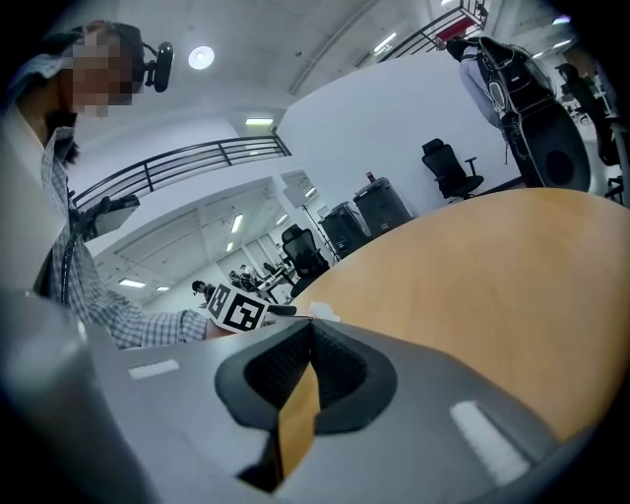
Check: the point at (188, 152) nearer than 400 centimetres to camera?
Yes.
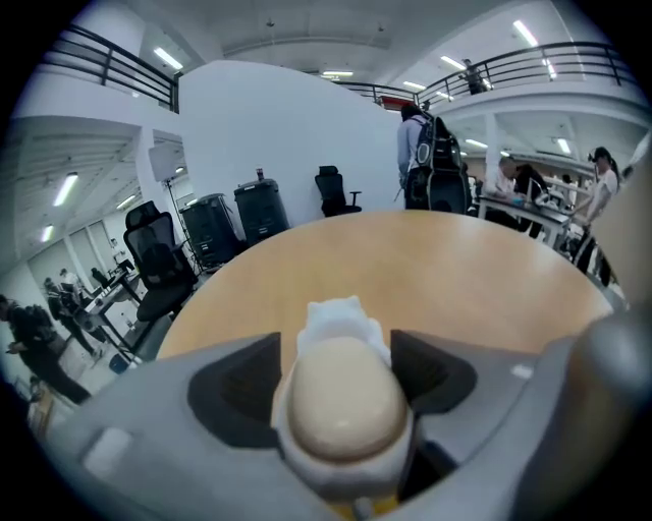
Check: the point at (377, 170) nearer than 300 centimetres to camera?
Yes.
